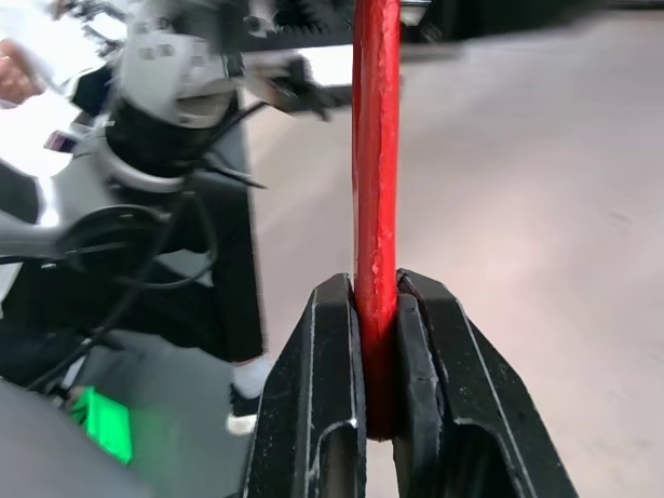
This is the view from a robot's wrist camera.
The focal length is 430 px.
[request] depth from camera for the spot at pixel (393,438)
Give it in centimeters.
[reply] 7.3
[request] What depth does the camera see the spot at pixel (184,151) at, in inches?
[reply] 9.9
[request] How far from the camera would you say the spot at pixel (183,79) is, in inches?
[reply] 8.2
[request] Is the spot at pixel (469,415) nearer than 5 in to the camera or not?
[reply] yes
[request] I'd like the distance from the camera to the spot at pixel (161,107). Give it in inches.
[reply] 8.8
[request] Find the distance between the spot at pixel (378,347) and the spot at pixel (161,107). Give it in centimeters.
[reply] 20.2
